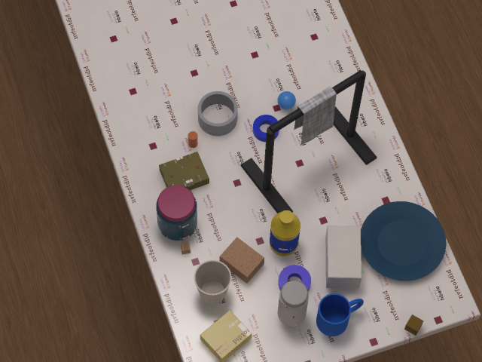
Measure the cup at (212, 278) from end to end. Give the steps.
True size: about 8.7 cm
Edge pixels: (205, 262), (222, 299)
Apparent size = sqrt((222 - 205)^2 + (299 - 262)^2) = 41 px
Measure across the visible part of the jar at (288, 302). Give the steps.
True size: about 6.0 cm
Edge pixels: (278, 301), (307, 305)
Apparent size = sqrt((307 - 278)^2 + (305 - 301)^2) = 29 px
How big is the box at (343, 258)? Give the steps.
True size: about 13.4 cm
Edge pixels: (343, 225), (343, 287)
Apparent size = 287 - 225 = 62 px
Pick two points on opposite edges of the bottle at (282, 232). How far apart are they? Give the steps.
True size: about 6.1 cm
Edge pixels: (271, 232), (299, 234)
Apparent size = sqrt((299 - 271)^2 + (234 - 232)^2) = 28 px
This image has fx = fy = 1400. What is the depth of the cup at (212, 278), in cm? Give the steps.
Distance from the camera = focal length * true size / apparent size = 1400 * 8.7 / 41 = 297.1 cm
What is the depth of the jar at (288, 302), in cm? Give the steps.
Distance from the camera = focal length * true size / apparent size = 1400 * 6.0 / 29 = 289.7 cm
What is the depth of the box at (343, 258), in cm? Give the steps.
Distance from the camera = focal length * true size / apparent size = 1400 * 13.4 / 62 = 302.6 cm
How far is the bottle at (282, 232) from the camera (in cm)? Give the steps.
Distance from the camera = focal length * true size / apparent size = 1400 * 6.1 / 28 = 305.0 cm
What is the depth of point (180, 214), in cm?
300.4
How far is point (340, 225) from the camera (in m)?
3.055
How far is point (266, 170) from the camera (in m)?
3.050
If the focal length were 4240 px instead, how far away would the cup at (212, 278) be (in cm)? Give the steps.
Distance from the camera = focal length * true size / apparent size = 4240 * 8.7 / 41 = 899.7 cm
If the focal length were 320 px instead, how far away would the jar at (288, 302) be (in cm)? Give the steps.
Distance from the camera = focal length * true size / apparent size = 320 * 6.0 / 29 = 66.2 cm
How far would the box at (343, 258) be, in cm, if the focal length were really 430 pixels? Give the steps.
Distance from the camera = focal length * true size / apparent size = 430 * 13.4 / 62 = 92.9 cm
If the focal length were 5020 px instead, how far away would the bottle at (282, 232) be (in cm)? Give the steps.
Distance from the camera = focal length * true size / apparent size = 5020 * 6.1 / 28 = 1093.6 cm
